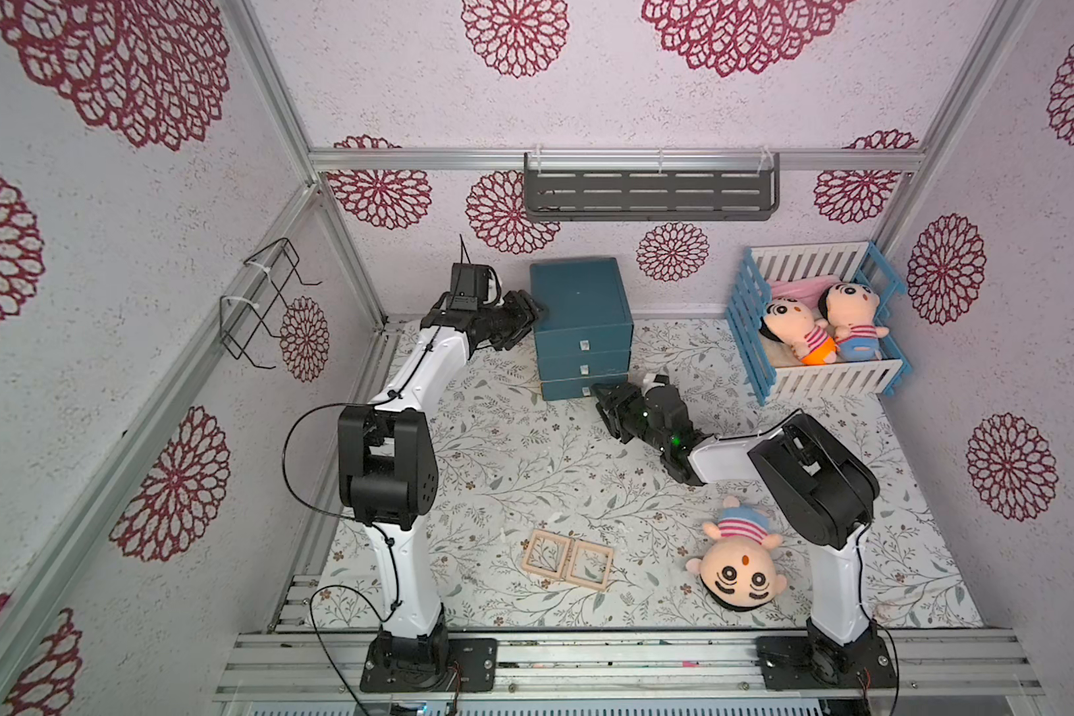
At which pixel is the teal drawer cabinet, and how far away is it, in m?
(585, 334), 0.939 m
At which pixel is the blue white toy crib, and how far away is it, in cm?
(862, 262), 114.0 cm
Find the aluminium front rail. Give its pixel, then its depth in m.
(635, 664), 0.768 m
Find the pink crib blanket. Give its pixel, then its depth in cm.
(810, 288), 114.0 cm
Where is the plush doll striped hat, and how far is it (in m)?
(737, 569), 0.763 m
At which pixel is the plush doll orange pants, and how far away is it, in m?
(823, 352), 1.036 m
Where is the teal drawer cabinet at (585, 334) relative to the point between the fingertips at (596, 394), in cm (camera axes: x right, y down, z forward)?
-2.1, -11.5, -2.8
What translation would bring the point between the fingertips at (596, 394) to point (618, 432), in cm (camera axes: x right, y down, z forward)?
4.0, 6.6, -6.5
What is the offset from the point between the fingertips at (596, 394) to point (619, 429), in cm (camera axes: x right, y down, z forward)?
4.1, 5.9, -7.3
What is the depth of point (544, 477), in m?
0.964
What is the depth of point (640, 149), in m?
0.944
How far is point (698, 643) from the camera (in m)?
0.787
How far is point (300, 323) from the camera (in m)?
0.958
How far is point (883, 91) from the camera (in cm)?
88.4
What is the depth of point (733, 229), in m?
1.114
